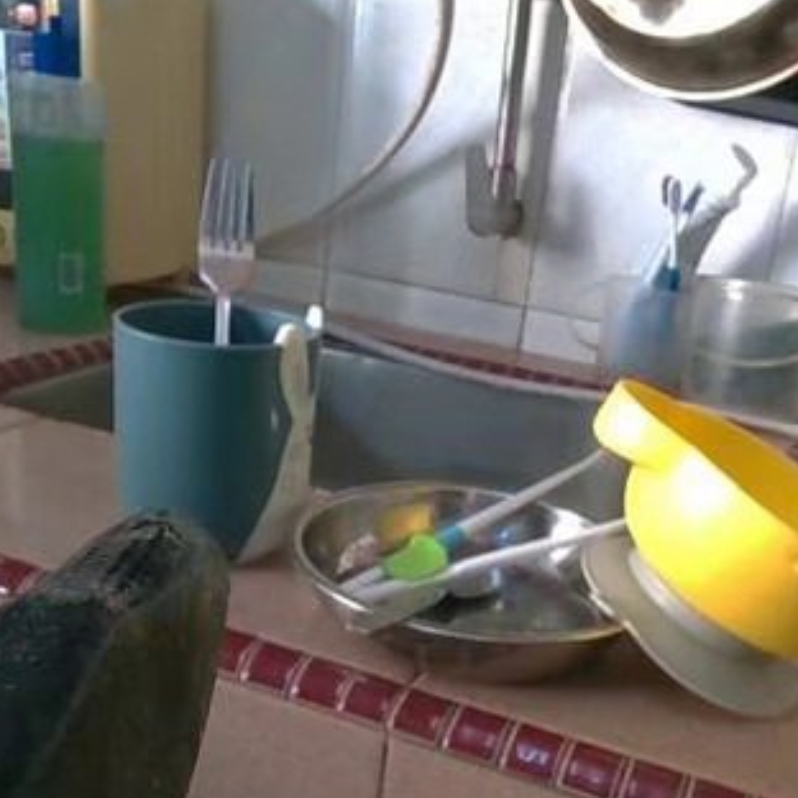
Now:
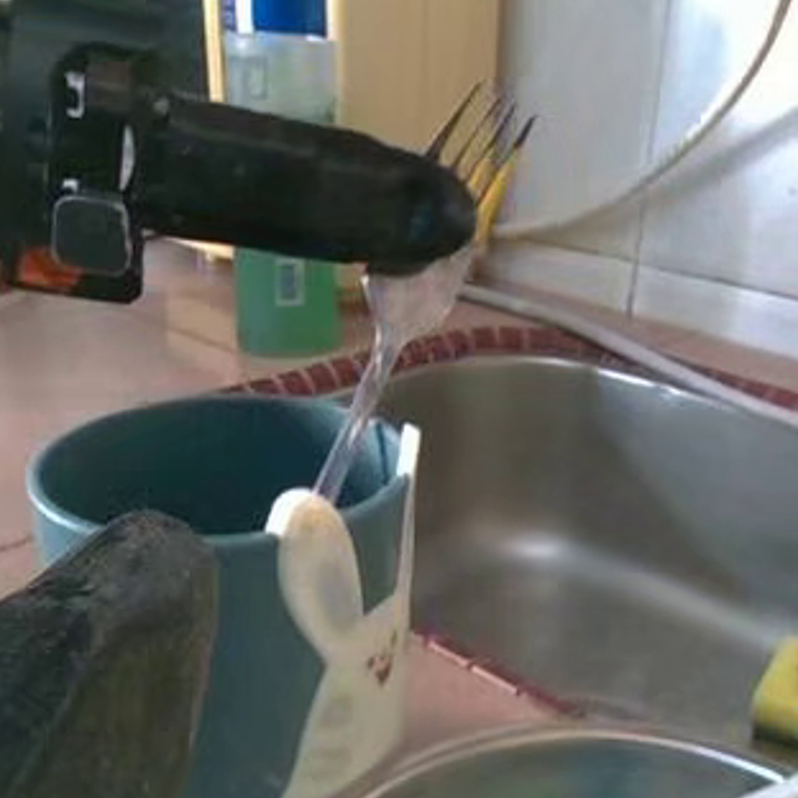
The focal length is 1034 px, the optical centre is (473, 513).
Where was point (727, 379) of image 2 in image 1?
[410, 348]
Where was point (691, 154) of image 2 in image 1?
[366, 187]
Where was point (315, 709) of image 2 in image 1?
[287, 448]
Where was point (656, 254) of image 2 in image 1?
[341, 262]
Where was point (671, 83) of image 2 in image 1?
[346, 134]
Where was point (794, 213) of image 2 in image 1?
[444, 231]
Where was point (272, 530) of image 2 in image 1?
[277, 342]
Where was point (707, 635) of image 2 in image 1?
hidden
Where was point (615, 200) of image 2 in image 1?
[307, 220]
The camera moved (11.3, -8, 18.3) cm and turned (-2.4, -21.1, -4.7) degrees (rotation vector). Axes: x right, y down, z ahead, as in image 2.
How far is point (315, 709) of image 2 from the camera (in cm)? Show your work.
In image 1: (287, 448)
Lens distortion: small
With the camera's turn undone = (287, 448) rotated by (2.4, 21.1, 4.7) degrees = (680, 404)
Parallax in x = 680 − 315 = 365 px
Pixels from centre = 680 − 473 = 207 px
Depth = (focal length × move right − pixels from centre × move ahead) ÷ parallax = (1034 × 11.3 − 207 × 18.3) ÷ 365 = (11684.2 − 3788.1) ÷ 365 = 7896.1 ÷ 365 = 21.6 cm
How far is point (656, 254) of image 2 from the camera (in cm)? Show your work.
In image 1: (341, 262)
Lens distortion: small
With the camera's turn undone = (341, 262) rotated by (2.4, 21.1, 4.7) degrees = (752, 214)
Parallax in x = 752 − 656 = 96 px
Pixels from centre = 752 − 473 = 279 px
Depth = (focal length × move right − pixels from centre × move ahead) ÷ parallax = (1034 × 11.3 − 279 × 18.3) ÷ 96 = (11684.2 − 5105.7) ÷ 96 = 6578.5 ÷ 96 = 68.5 cm
